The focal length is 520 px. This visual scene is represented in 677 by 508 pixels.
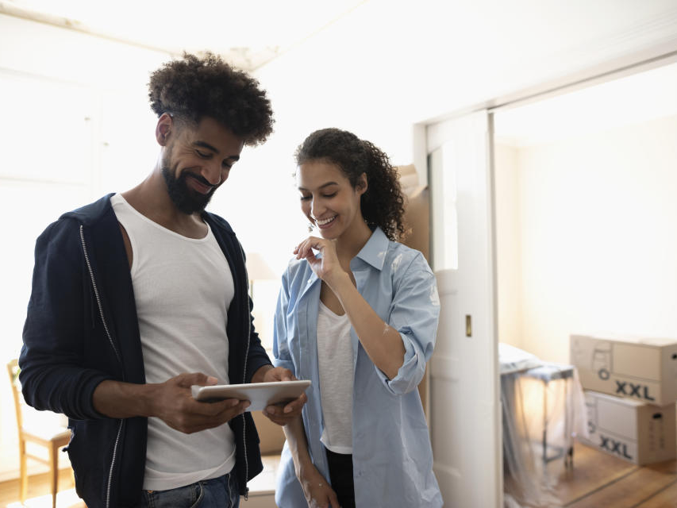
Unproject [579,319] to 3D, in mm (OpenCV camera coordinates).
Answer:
(2779, 754, 5971)

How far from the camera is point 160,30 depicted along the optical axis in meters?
3.68

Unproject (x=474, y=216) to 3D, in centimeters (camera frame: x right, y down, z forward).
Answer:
(66, -18, 252)

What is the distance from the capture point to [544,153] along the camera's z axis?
6.41 meters

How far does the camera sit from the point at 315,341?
52.6 inches

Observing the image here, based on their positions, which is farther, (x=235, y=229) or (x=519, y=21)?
(x=235, y=229)

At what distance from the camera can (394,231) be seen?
156cm

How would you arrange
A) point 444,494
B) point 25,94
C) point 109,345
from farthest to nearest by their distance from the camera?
point 25,94
point 444,494
point 109,345

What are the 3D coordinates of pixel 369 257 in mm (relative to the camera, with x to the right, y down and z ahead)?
(81, 9, 1355)

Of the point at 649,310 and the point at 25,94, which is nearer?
the point at 25,94

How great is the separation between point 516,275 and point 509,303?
37cm

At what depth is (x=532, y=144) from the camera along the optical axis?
21.4 ft

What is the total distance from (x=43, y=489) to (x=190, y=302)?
3162 millimetres

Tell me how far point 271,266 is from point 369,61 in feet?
5.00

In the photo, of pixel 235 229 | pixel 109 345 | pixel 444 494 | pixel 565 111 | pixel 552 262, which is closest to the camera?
pixel 109 345

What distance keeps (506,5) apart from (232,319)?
189 cm

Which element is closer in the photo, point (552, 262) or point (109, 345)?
point (109, 345)

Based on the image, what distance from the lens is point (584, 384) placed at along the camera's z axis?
12.9 ft

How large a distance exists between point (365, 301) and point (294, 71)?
2963 millimetres

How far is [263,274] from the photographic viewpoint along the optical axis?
3.33 metres

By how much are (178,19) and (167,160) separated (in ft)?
9.17

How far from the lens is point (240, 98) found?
1.17 meters

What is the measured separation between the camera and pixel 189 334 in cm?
108
